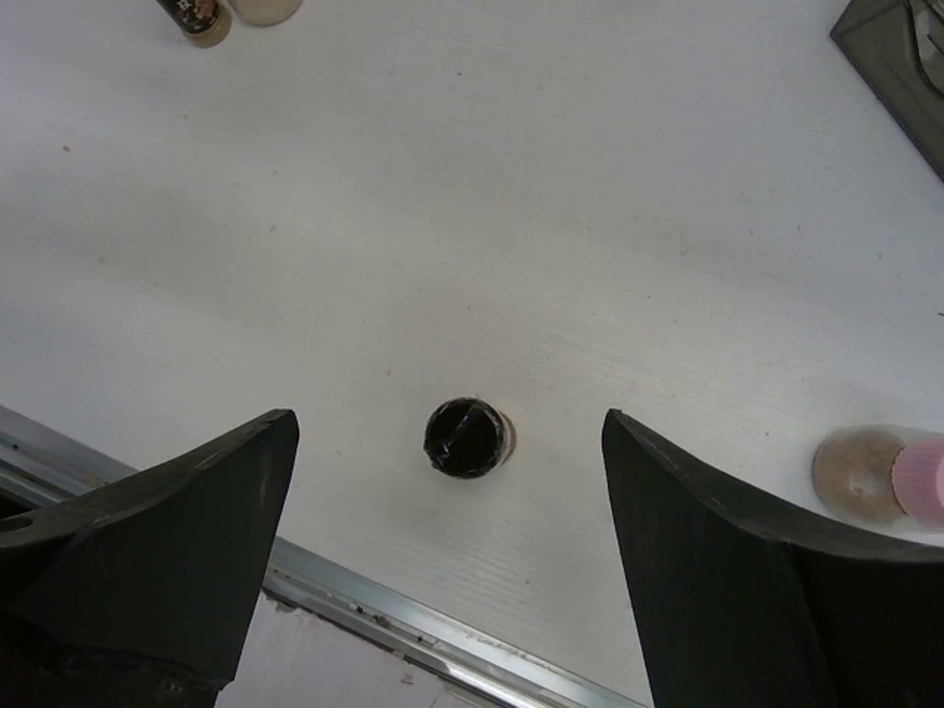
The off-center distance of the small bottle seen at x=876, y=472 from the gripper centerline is 254 mm to the right.
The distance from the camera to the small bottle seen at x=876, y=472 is 350 mm.
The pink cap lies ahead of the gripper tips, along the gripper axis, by 53 mm.
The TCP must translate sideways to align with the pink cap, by 217 mm to the right.
